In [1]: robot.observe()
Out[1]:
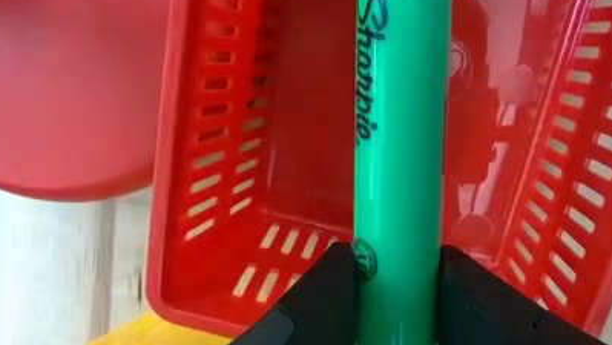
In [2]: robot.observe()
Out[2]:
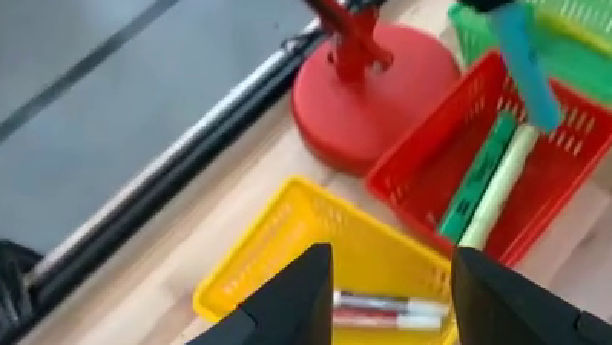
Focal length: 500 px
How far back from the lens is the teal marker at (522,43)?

259 mm

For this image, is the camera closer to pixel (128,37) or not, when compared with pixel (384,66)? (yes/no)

no

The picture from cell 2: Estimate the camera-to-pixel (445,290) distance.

321 mm

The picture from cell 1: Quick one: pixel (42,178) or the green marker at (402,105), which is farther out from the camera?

pixel (42,178)

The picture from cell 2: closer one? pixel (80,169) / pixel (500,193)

pixel (500,193)

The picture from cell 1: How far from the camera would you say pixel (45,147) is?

163 mm

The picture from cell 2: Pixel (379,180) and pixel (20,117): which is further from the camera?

pixel (20,117)

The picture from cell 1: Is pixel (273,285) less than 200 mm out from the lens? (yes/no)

yes

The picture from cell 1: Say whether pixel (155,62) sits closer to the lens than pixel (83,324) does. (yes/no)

yes

